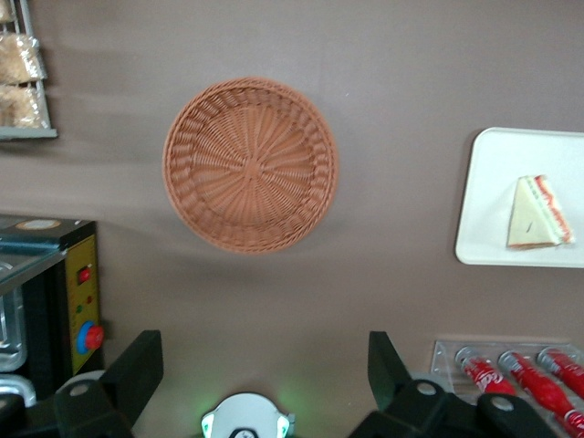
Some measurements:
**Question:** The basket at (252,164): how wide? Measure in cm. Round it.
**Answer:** 29 centimetres

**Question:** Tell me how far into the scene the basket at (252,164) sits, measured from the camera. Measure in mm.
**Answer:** 630 millimetres

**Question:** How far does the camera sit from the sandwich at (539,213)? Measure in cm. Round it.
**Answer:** 63 centimetres

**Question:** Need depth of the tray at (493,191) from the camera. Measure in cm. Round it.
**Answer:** 68 centimetres

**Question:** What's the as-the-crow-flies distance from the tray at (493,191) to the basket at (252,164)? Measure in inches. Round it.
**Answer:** 18 inches

